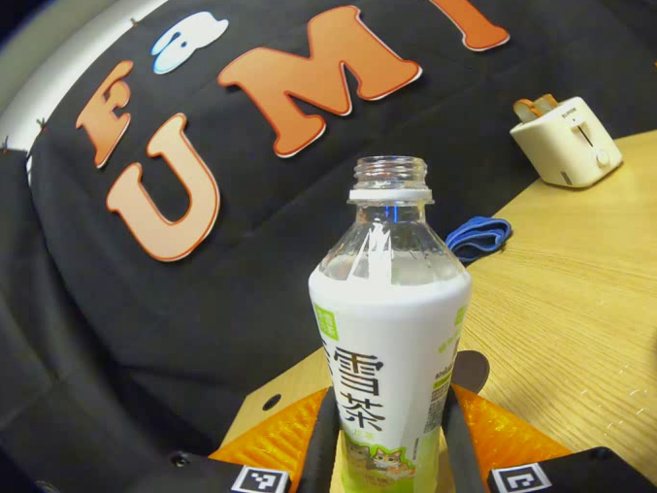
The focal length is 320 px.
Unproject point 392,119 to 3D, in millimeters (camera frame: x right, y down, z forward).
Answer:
(113, -277, 542)

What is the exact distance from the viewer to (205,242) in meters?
0.617

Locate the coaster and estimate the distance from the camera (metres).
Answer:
(474, 369), 0.236 metres

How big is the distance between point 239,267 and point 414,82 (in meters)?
0.549

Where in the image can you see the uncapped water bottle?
[389,340]

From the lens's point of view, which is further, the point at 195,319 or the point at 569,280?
the point at 195,319

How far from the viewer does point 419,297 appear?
0.268 ft

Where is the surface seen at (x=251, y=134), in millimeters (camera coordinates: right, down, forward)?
(-159, -248, 566)

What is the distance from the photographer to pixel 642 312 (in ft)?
0.448

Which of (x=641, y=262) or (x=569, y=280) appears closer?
(x=641, y=262)

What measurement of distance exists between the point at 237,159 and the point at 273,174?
0.282ft

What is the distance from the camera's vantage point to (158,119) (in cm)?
59.9

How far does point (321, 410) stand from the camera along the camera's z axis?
0.115m

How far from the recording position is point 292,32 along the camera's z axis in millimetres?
508

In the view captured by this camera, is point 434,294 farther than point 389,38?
No

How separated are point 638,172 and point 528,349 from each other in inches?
15.93

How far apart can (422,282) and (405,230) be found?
0.069 feet

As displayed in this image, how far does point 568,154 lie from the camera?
38.0 centimetres

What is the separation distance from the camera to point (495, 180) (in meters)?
0.559
